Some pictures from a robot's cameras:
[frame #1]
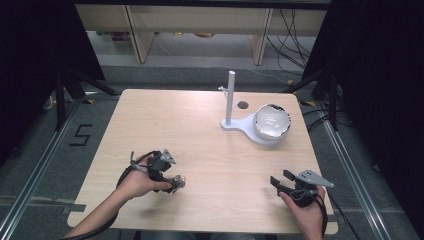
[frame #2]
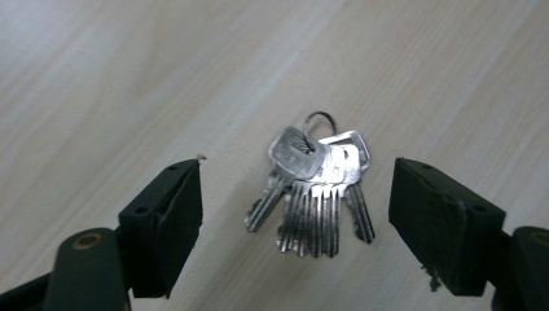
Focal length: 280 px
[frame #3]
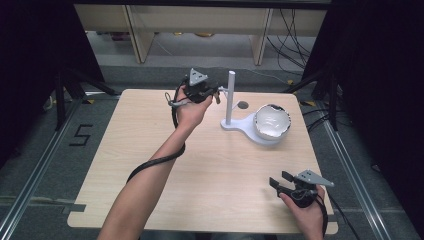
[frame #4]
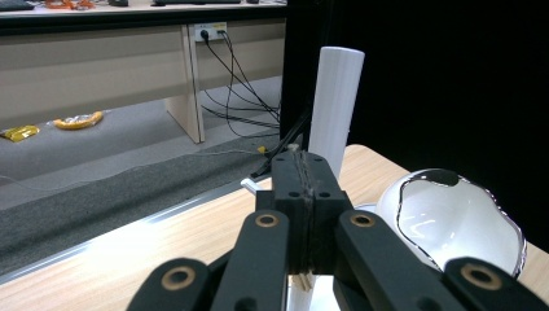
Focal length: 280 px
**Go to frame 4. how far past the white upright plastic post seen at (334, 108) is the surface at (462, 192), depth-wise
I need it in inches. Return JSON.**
{"result_in": 6.7}

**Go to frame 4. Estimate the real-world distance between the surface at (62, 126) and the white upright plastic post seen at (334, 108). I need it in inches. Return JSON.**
{"result_in": 78.8}

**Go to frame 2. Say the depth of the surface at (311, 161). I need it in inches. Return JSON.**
{"result_in": 5.4}

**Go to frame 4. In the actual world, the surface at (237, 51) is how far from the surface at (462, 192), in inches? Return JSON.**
{"result_in": 52.1}

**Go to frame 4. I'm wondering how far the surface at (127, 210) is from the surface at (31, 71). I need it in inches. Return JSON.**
{"result_in": 24.6}

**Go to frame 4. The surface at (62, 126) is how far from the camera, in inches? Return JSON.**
{"result_in": 65.3}

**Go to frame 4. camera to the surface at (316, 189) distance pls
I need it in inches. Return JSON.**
{"result_in": 3.4}

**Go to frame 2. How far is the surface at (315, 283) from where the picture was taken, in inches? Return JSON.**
{"result_in": 4.9}

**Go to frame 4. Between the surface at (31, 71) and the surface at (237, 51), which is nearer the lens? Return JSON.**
{"result": "surface at (31, 71)"}

